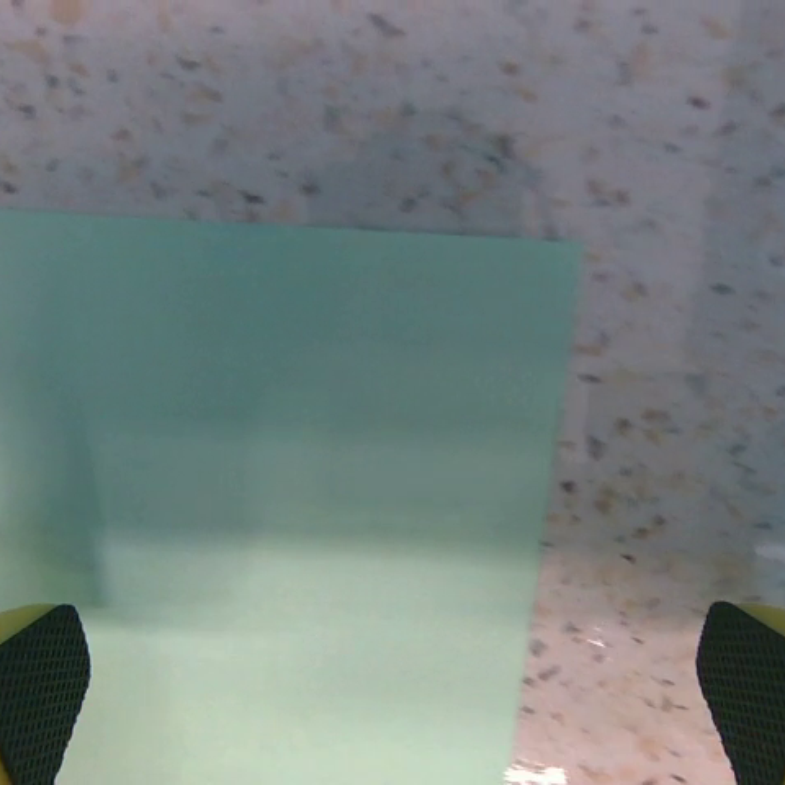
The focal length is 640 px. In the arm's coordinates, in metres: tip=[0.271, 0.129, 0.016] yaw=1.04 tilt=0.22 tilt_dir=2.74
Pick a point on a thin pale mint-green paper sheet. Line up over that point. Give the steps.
Thin pale mint-green paper sheet: pixel (259, 445)
Spot straight below the gripper: (394, 604)
Error right in the image ≈ -0.019 m
Error up in the image ≈ 0.027 m
Image right, in the arm's axes = (cos(yaw), sin(yaw)) = (cos(1.04), sin(1.04)) = (0.506, 0.862)
Image up, in the arm's axes = (-sin(yaw), cos(yaw)) = (-0.862, 0.506)
Move = error right · image right + error up · image up = -0.019 · (0.506, 0.862) + 0.027 · (-0.862, 0.506) = (-0.033, -0.003) m
New position = tip + move = (0.271, 0.129) + (-0.033, -0.003) = (0.238, 0.126) m
Length of the move = √((-0.033)² + (-0.003)²) = 0.033 m
Lined up already (within 0.02 m)? 0.033 ≥ 0.02, so no
